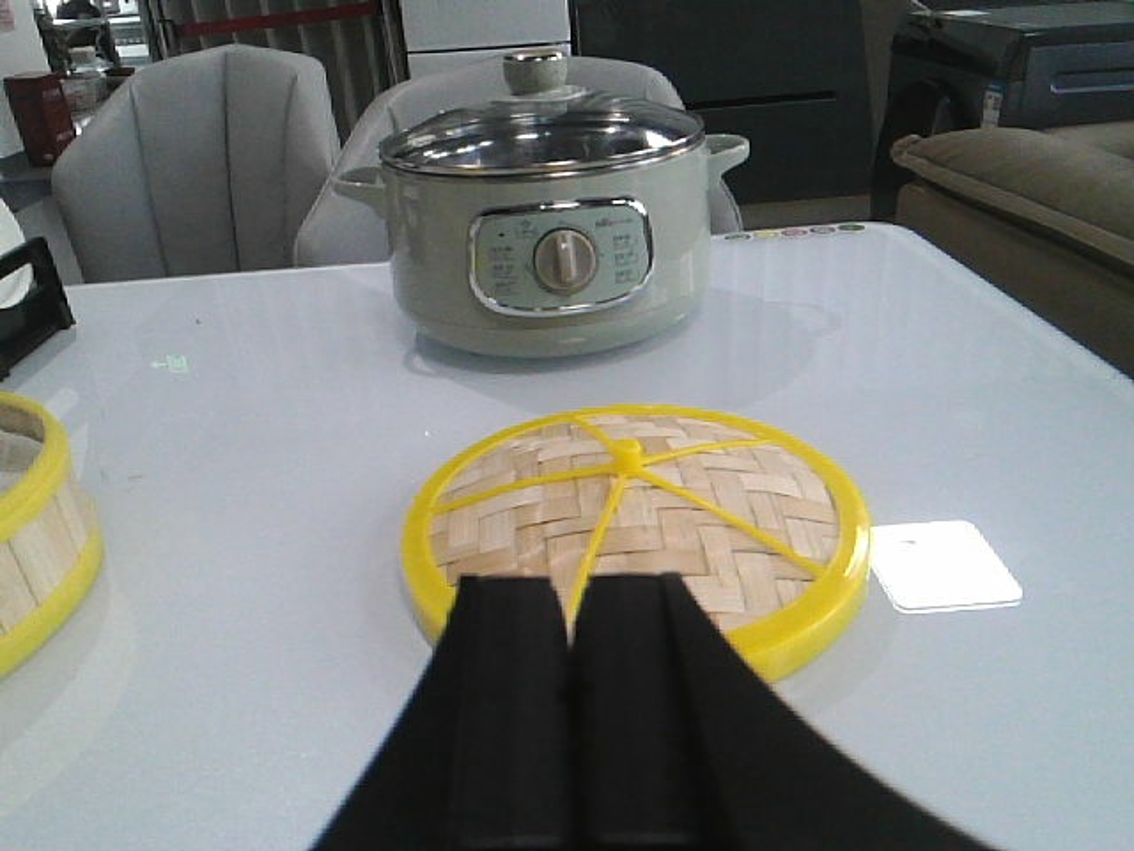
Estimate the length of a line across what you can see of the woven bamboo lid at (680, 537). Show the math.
Real size ≈ 21.2 cm
Edge pixels: (416, 505), (866, 560)
Apparent size = sqrt((866 - 416)^2 + (560 - 505)^2) = 453 px
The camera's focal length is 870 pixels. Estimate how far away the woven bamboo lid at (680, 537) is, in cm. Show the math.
Distance from the camera = focal length * real size / apparent size = 870 * 21.2 / 453 = 40.7 cm
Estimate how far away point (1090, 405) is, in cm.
52.5
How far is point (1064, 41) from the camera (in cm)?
167.0
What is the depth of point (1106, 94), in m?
1.706
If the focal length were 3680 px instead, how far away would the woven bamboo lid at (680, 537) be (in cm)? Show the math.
Distance from the camera = focal length * real size / apparent size = 3680 * 21.2 / 453 = 172.2 cm
